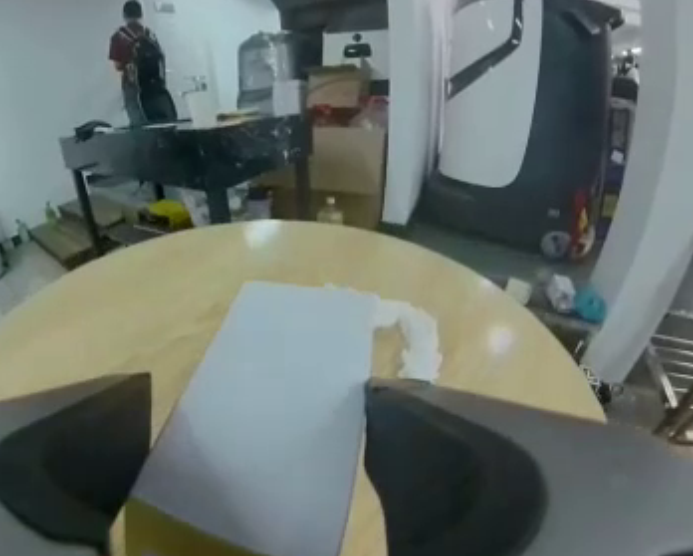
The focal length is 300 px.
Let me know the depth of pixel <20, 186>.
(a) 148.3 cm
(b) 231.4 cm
(a)

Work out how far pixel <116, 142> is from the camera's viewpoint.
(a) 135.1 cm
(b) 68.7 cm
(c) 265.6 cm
(b)

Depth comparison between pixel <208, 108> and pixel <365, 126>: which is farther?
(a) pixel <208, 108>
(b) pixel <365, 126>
(b)

